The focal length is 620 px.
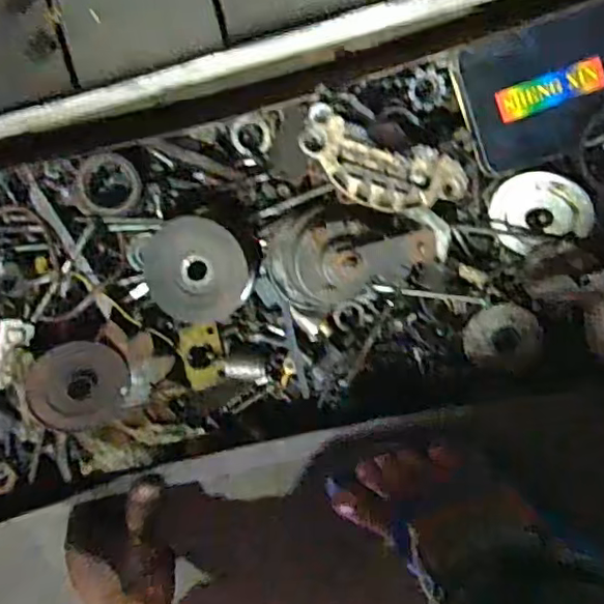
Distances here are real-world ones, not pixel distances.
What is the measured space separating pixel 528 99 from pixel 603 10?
0.076 m

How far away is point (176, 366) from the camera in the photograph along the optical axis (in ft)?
1.687

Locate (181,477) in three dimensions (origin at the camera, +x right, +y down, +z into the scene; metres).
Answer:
(-0.100, 0.147, 0.530)

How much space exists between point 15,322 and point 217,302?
0.160 m

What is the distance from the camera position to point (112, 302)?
49.6 centimetres

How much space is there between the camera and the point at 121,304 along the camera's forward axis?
1.637 ft

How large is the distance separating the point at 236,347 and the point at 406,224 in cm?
17.4

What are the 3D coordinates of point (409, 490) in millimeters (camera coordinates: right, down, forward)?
(87, 152, 502)

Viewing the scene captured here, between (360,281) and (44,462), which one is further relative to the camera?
(44,462)

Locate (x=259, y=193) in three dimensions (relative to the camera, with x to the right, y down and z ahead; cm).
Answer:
(-3.2, -8.3, 47.3)

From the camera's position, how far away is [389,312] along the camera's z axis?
1.613ft

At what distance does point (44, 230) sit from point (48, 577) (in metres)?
0.355

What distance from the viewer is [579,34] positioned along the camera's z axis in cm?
42.0

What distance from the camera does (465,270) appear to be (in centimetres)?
47.1

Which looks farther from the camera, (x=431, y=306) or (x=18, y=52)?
(x=431, y=306)

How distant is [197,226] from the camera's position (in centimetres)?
46.4

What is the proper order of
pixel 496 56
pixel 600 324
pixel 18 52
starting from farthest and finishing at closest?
1. pixel 600 324
2. pixel 496 56
3. pixel 18 52

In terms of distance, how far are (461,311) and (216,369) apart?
0.682 feet

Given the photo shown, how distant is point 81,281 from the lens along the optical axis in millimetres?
495

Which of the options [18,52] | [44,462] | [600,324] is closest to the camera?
[18,52]

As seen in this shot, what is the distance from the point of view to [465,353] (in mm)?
504

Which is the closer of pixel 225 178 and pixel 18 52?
pixel 18 52

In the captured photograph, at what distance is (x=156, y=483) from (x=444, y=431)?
0.787 ft
